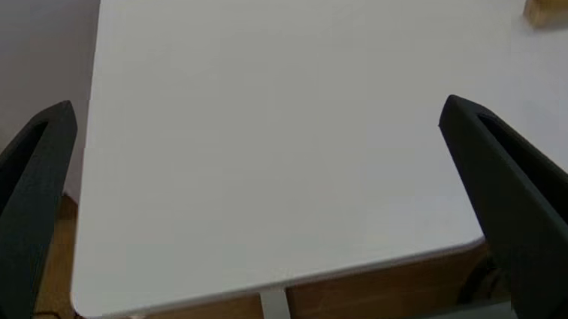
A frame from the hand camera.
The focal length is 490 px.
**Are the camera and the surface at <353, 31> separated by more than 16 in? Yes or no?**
yes

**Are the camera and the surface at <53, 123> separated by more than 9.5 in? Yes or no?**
no

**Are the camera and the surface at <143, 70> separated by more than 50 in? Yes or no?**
no

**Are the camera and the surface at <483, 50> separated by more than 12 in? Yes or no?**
yes

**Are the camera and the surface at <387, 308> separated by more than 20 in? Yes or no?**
yes

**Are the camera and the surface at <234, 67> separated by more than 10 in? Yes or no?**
yes

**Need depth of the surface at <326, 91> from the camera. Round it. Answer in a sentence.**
The surface at <326, 91> lies at roughly 23 in from the camera.

